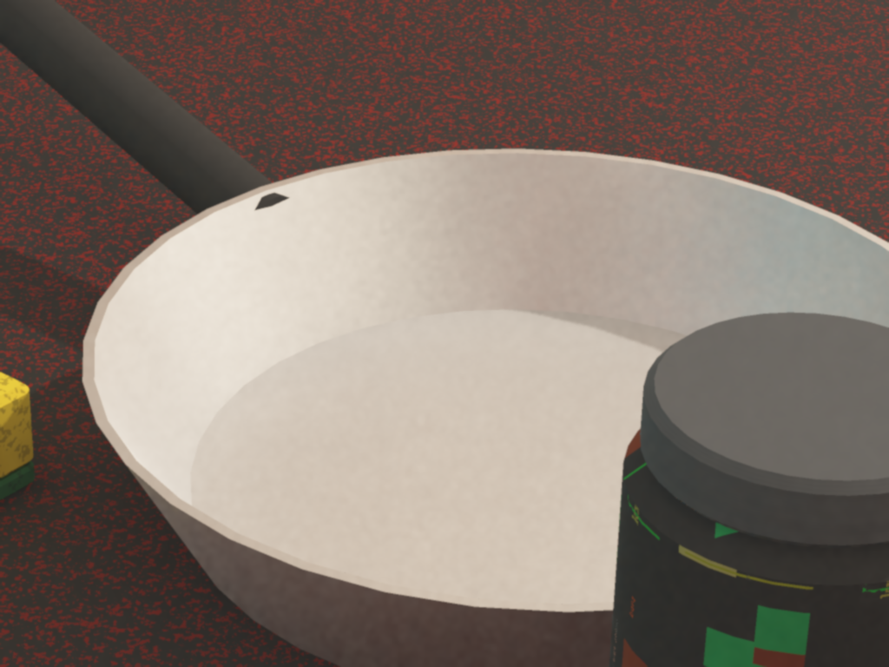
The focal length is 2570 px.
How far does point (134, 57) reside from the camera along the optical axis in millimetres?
950

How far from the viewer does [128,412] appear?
0.674m

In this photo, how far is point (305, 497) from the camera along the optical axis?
27.14 inches

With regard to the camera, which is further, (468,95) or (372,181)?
(468,95)

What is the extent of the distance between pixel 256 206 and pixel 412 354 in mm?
63

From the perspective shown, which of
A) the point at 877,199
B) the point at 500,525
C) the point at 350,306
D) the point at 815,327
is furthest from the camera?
the point at 877,199

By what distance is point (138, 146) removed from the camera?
0.783 metres

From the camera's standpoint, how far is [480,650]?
597mm

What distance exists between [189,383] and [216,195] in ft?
0.228

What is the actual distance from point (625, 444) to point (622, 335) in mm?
61

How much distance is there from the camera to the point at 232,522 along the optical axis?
0.678 m

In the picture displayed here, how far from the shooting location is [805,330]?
0.523 meters

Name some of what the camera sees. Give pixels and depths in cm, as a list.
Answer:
- pan (415, 364): 75.2 cm

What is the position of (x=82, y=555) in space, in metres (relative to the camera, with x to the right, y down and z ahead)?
(-0.094, 0.058, 0.670)

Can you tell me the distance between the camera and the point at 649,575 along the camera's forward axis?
0.501 metres

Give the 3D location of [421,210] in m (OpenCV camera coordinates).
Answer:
(-0.007, -0.037, 0.778)

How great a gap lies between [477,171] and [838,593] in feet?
1.059

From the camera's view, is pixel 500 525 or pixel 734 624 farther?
pixel 500 525
